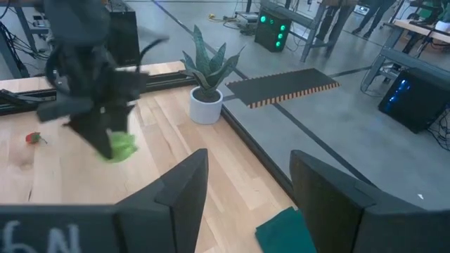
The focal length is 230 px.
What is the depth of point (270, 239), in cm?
42.6
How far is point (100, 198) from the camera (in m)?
0.454
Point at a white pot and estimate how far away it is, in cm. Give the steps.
Position in the image: (204, 111)
Opposite edges: (190, 105), (221, 105)
Span in the image = 221 − 190 = 31 px
True span ≈ 9.1 cm
Depth = focal length × true span / span in the image = 230 × 9.1 / 31 = 67.5 cm
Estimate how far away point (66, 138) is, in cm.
56.6
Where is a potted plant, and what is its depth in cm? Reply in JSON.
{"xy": [209, 70], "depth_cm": 58.9}
